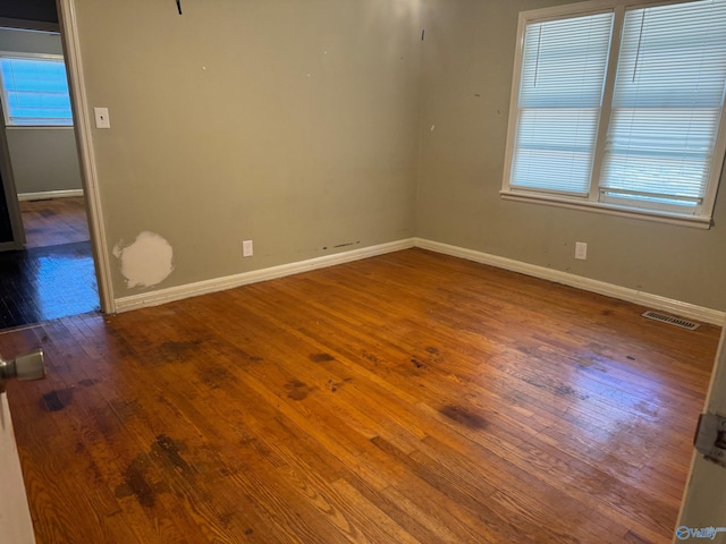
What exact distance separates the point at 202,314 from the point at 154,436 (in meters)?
1.32

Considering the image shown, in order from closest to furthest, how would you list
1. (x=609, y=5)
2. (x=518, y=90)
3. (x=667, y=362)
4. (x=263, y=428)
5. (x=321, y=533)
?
1. (x=321, y=533)
2. (x=263, y=428)
3. (x=667, y=362)
4. (x=609, y=5)
5. (x=518, y=90)

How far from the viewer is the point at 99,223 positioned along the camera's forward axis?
9.91 feet

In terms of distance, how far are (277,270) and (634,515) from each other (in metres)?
2.97

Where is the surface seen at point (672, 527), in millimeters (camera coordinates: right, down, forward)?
(990, 819, 1550)

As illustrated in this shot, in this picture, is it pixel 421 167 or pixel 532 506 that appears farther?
pixel 421 167

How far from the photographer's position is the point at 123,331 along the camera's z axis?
9.63 ft

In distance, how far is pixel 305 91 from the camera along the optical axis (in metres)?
3.81

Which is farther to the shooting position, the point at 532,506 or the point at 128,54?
the point at 128,54

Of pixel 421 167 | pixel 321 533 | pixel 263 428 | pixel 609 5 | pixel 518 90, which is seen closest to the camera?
pixel 321 533

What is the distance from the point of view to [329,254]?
434 cm

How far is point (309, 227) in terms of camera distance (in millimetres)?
4121

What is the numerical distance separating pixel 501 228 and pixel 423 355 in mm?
1958

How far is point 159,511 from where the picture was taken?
5.23ft

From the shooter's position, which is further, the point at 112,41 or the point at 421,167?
the point at 421,167

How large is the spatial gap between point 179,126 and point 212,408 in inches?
77.9

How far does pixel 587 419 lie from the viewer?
7.06 feet

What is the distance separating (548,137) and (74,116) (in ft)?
10.9

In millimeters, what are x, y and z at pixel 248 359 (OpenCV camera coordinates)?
(-617, 476, 2617)

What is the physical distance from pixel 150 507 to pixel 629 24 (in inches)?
153

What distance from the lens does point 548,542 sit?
4.94 feet

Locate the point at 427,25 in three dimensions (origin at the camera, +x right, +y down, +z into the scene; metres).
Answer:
(0.58, -2.25, 4.41)

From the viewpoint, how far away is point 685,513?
0.57m
